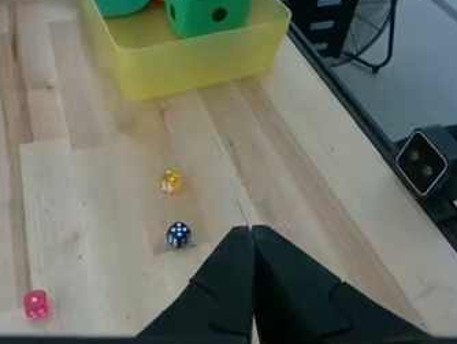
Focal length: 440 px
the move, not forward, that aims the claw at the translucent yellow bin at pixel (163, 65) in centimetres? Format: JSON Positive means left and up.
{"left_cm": 5.8, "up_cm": 0.0}
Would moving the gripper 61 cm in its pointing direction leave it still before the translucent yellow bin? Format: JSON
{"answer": false}
